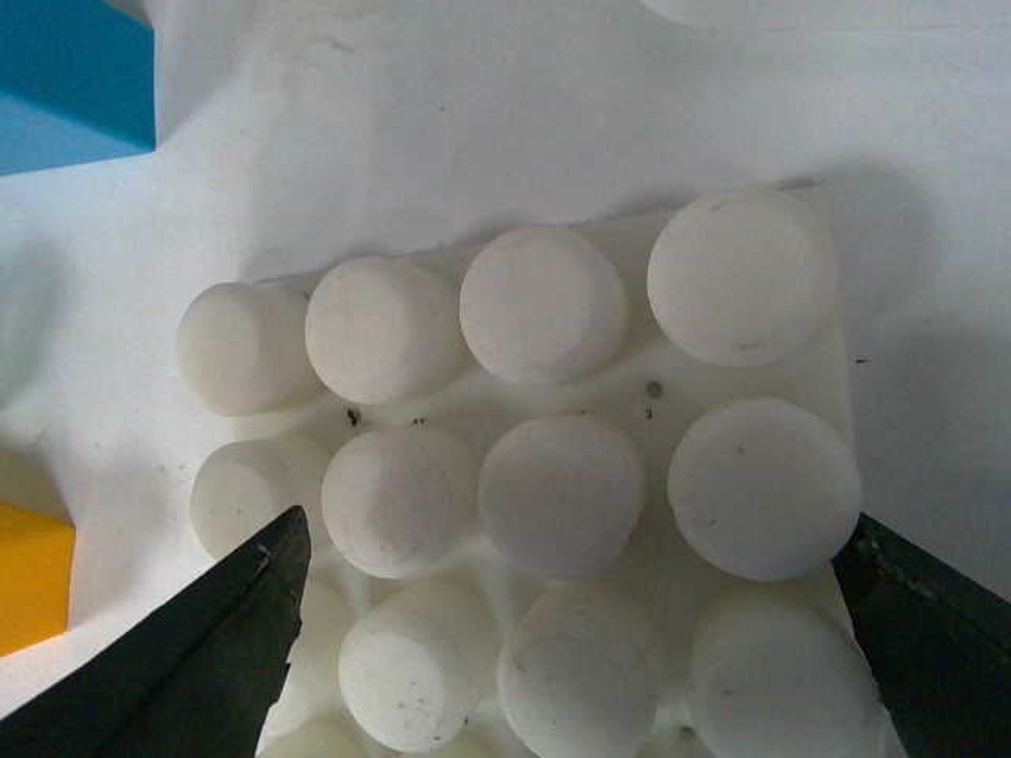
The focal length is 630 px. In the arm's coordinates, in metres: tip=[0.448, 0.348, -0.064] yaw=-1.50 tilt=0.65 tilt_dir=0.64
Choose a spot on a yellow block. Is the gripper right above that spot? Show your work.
Yellow block: at (37, 544)
Spot straight below the gripper: (555, 527)
Offset right in the picture ≈ -0.149 m
Offset up in the picture ≈ -0.022 m
Picture right, in the arm's axes = (cos(yaw), sin(yaw)) = (cos(-1.50), sin(-1.50)) = (0.071, -0.997)
Picture up, in the arm's axes = (-sin(yaw), cos(yaw)) = (0.997, 0.071)
Move = offset right · picture right + offset up · picture up = -0.149 · (0.071, -0.997) + (-0.022) · (0.997, 0.071) = (-0.033, 0.147) m
Target = tip + move = (0.448, 0.348) + (-0.033, 0.147) = (0.415, 0.495) m
Length of the move = √((-0.033)² + 0.147²) = 0.151 m
Lined up (within 0.02 m)? 0.151 ≥ 0.02, so no
